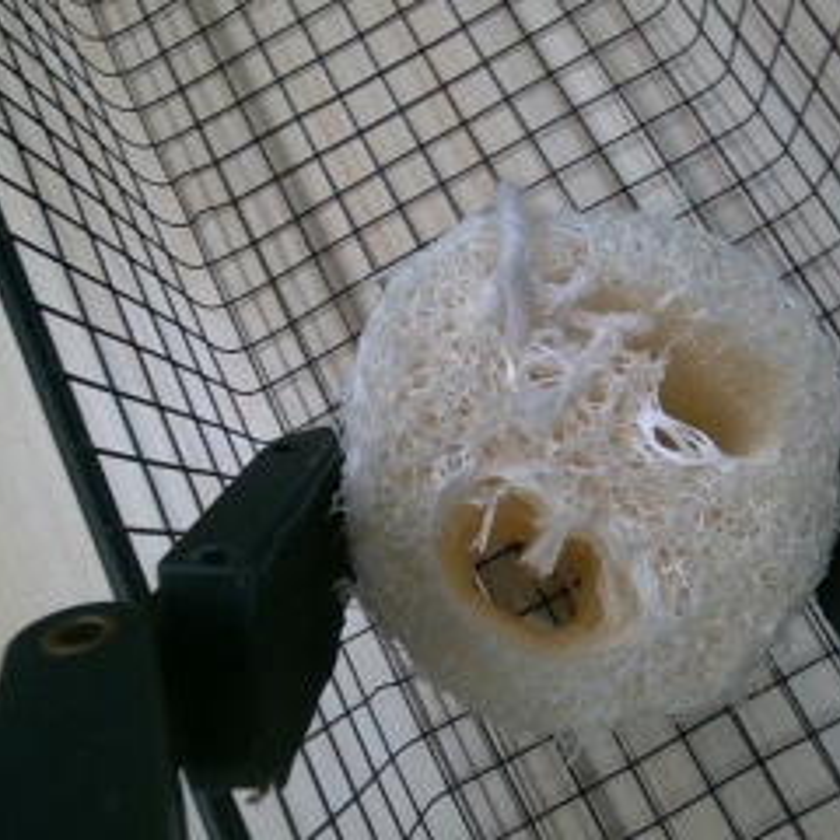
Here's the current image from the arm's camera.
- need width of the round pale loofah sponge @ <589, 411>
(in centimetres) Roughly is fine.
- Around 5 centimetres, I'd say.
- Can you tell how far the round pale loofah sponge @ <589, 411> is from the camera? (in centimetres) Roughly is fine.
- Maybe 7 centimetres.
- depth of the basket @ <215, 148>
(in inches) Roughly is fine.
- Roughly 8 inches.
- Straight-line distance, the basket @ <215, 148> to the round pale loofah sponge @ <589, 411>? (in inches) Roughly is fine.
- About 7 inches, straight-line.
